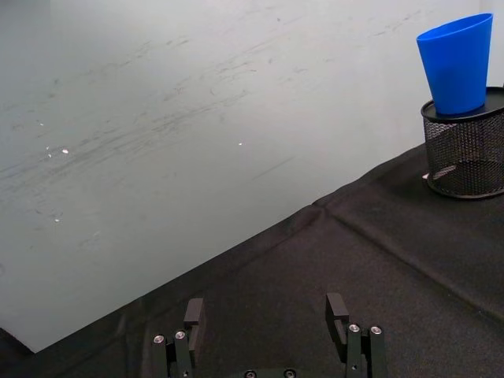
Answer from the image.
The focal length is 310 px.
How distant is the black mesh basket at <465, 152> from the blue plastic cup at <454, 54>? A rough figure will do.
10 cm
